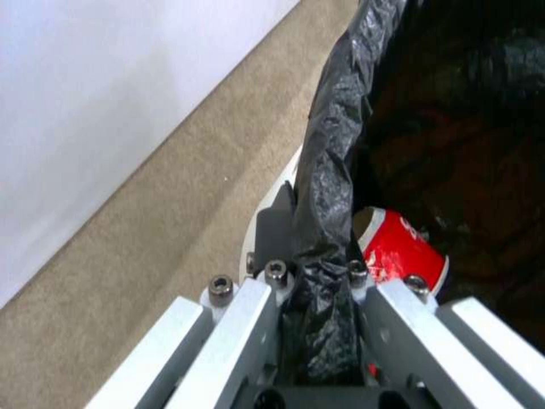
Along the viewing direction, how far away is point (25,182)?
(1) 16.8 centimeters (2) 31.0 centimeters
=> (2)
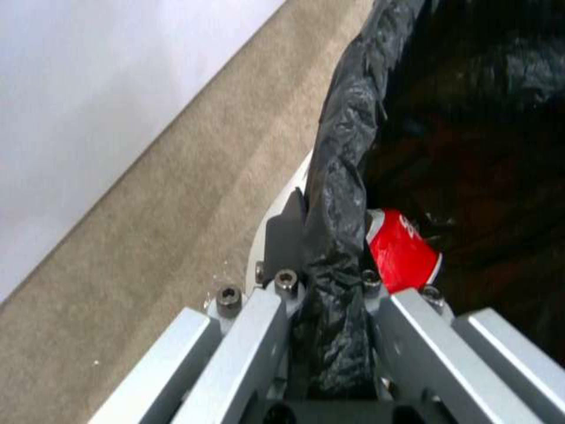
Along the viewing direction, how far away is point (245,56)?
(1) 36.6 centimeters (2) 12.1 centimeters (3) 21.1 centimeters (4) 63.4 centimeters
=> (4)
